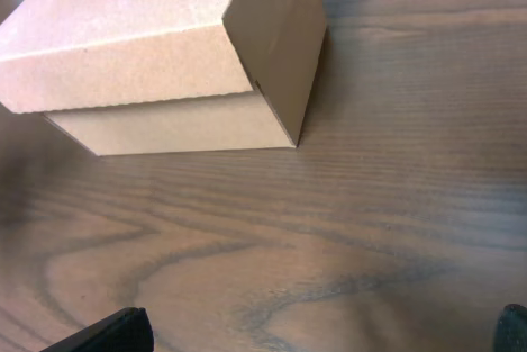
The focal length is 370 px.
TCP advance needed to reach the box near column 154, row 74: 138 millimeters
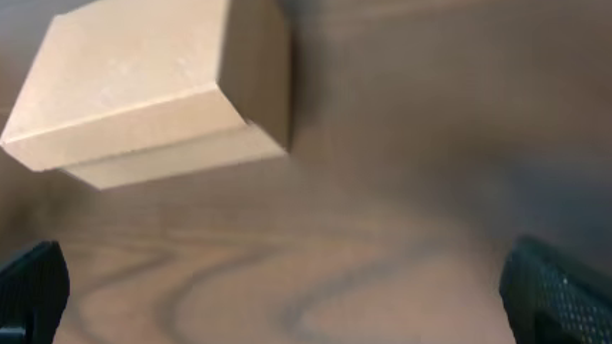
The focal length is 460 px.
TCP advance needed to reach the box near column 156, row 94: 197 millimeters
